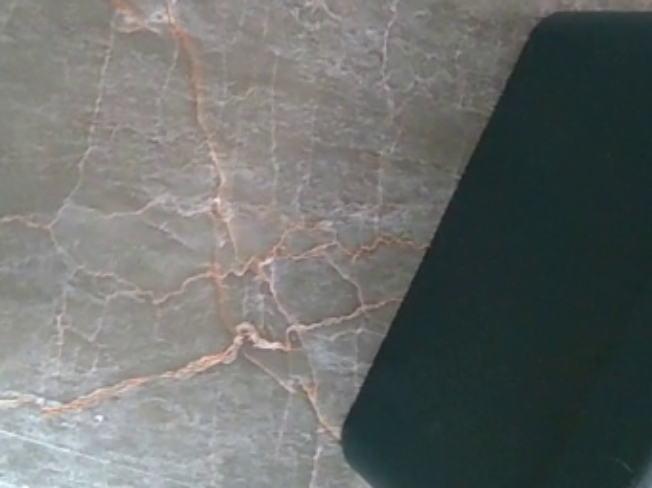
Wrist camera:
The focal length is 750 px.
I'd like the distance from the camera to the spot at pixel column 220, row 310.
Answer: 15.6 centimeters.
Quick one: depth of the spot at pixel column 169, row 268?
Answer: 14.9 centimeters.
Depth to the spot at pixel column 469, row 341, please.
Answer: 15.7 centimeters.
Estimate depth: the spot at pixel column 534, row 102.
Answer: 16.8 centimeters.
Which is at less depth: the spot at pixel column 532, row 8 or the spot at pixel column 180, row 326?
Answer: The spot at pixel column 180, row 326.
